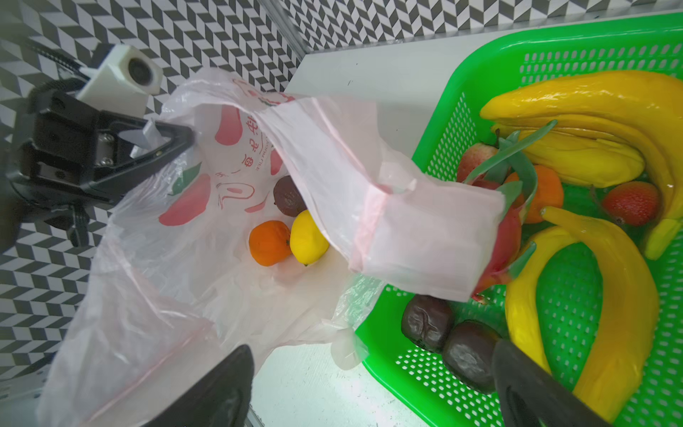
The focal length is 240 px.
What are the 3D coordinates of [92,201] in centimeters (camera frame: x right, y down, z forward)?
(-22.7, -1.7, 20.1)

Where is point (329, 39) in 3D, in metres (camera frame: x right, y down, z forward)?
(-0.088, -0.468, 0.651)

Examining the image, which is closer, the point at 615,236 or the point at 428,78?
the point at 615,236

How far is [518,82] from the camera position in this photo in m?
0.294

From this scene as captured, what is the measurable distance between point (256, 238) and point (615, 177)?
1.512ft

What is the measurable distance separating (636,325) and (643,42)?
234 millimetres

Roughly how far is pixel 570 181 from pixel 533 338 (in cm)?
16.2

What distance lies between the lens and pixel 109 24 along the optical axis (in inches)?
18.02

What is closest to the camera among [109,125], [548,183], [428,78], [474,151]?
[109,125]

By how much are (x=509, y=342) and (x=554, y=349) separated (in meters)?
0.214

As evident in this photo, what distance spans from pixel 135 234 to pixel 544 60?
0.441 metres

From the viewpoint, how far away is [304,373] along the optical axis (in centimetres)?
35.7

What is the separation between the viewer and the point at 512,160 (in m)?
0.264

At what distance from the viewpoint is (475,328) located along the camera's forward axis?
0.232 metres

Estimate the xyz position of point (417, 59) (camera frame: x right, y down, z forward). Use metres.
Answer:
(0.115, -0.313, 0.489)

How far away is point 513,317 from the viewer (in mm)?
232

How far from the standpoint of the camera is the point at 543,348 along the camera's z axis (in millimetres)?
218

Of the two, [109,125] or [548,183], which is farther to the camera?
[548,183]

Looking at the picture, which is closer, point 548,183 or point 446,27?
point 548,183

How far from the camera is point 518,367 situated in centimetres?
7.7

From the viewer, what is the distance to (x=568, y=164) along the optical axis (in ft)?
0.815

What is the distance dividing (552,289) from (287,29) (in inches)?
32.83

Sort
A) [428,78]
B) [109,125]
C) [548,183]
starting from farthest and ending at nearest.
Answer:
[428,78] → [548,183] → [109,125]
